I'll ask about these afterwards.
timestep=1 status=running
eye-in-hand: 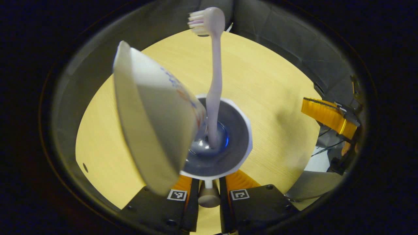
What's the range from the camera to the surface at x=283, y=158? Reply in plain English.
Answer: That's 22.4 cm.
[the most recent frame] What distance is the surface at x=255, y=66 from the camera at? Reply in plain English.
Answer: About 28.8 cm from the camera.
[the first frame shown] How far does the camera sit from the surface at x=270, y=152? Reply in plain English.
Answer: Somewhere near 23.0 cm.
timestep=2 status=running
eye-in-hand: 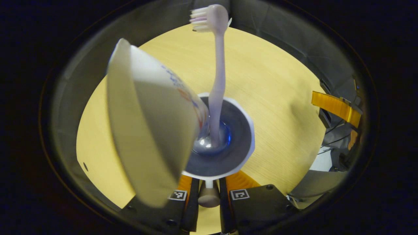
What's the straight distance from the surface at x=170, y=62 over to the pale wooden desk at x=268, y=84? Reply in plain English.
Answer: Estimated: 32.6 cm.
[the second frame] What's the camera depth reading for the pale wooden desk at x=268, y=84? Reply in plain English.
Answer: About 26.3 cm from the camera.
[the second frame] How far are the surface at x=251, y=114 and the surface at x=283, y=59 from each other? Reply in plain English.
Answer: My estimate is 35.5 cm.
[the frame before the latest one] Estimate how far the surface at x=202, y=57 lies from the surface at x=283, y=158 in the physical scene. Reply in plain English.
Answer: The distance is about 43.6 cm.
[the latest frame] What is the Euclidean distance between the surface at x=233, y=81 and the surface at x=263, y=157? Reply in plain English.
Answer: They're about 24.6 cm apart.
